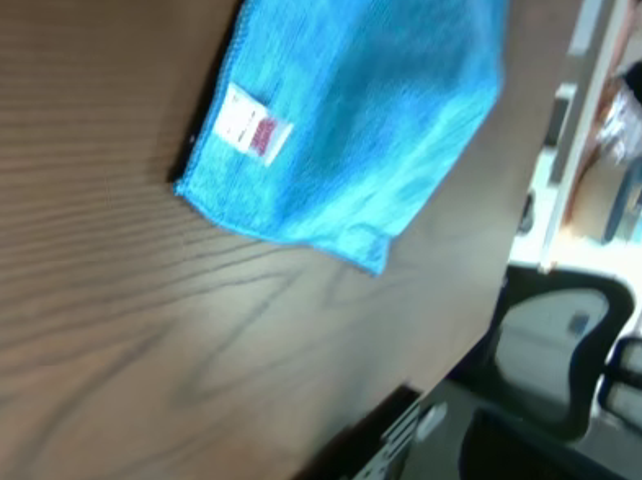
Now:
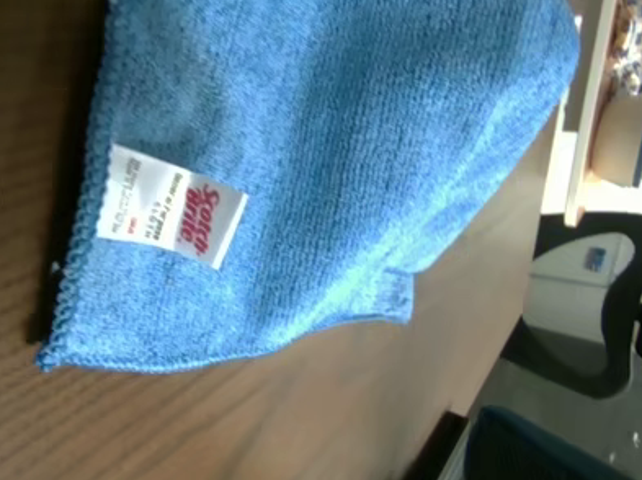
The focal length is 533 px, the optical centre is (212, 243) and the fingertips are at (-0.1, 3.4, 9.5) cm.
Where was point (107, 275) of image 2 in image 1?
[212, 153]
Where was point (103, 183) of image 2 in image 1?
[221, 102]
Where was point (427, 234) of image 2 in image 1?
[396, 202]
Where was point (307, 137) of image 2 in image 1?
[328, 111]
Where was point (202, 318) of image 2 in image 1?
[250, 203]
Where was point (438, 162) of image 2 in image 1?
[404, 139]
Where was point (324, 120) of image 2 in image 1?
[338, 102]
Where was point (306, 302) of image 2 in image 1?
[311, 212]
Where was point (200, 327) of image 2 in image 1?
[248, 208]
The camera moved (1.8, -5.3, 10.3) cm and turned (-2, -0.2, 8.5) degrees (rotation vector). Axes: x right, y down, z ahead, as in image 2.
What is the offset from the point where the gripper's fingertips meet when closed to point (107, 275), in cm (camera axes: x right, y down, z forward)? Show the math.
In image 1: (212, 153)
Lens distortion: small
Without the rotation = (212, 153) rotated by (2, 0.2, -8.5) degrees = (199, 135)
Disparity in y = 135 - 275 = -140 px
Pixels from centre = 135 - 243 = -108 px
Depth = (focal length × move down - pixels from centre × move ahead) / disparity = (533 × (-5.3) - (-108) × 10.3) / (-140) = (-2824.9 - (-1112.4)) / (-140) = -1712.5 / (-140) = 12.2 cm
Right of the camera = (x - centre x) × depth / focal length = (107 - 212) × 12.2 / 533 = -2.4 cm
Down from the camera = (y - centre y) × depth / focal length = (275 - 243) × 12.2 / 533 = 0.7 cm
From the fingertips = (right, down, depth) - fingertips = (-2.4, 0.7, 12.2) - (-0.1, 3.4, 9.5) = (-2.3, -2.7, 2.7) cm
If I closed now, would that point be between the fingertips? no
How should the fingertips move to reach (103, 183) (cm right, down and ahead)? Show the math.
In image 1: (221, 102)
Lens distortion: small
Without the rotation = (221, 102) rotated by (2, 0.2, -8.5) degrees = (200, 82)
Disparity in y = 82 - 183 = -101 px
Pixels from centre = 82 - 243 = -161 px
Depth = (focal length × move down - pixels from centre × move ahead) / disparity = (533 × (-5.3) - (-161) × 10.3) / (-101) = (-2824.9 - (-1658.3)) / (-101) = -1166.6 / (-101) = 11.6 cm
Right of the camera = (x - centre x) × depth / focal length = (103 - 212) × 11.6 / 533 = -2.4 cm
Down from the camera = (y - centre y) × depth / focal length = (183 - 243) × 11.6 / 533 = -1.3 cm
From the fingertips = (right, down, depth) - fingertips = (-2.4, -1.3, 11.6) - (-0.1, 3.4, 9.5) = (-2.3, -4.7, 2.1) cm
If I closed now, would that point be between the fingertips? no
